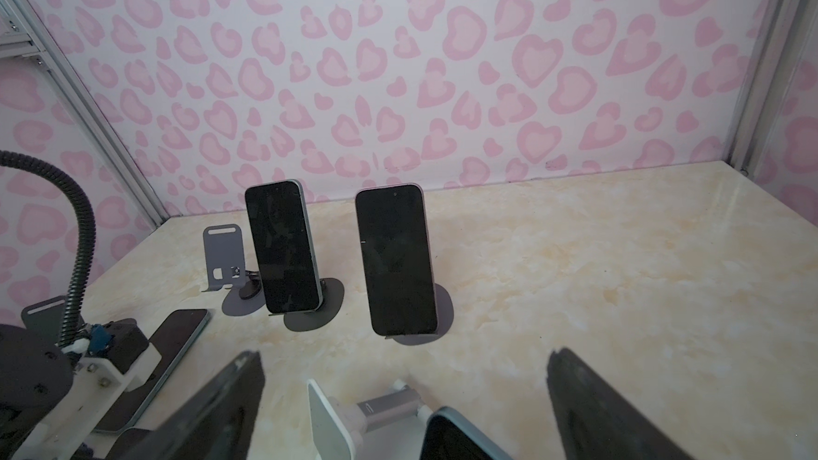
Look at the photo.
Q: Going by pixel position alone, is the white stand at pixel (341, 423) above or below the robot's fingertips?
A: below
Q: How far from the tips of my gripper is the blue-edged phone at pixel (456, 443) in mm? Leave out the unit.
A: 89
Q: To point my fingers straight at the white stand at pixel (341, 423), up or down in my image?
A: down
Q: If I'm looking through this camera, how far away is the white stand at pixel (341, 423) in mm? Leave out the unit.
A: 202
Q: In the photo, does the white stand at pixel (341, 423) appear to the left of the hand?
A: yep
